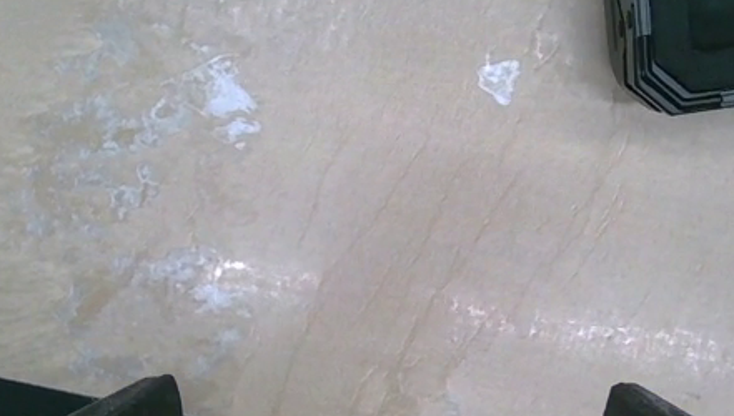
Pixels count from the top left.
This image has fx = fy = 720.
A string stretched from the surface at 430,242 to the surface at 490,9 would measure 0.097 m.
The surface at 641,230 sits 0.295 m from the camera.
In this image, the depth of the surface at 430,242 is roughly 0.307 m.
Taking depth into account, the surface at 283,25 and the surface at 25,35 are 0.105 m apart.
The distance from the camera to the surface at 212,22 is 0.298 m.
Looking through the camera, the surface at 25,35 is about 0.308 m away.
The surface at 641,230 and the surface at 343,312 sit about 0.133 m from each other.
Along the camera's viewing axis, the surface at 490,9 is 0.284 m out.
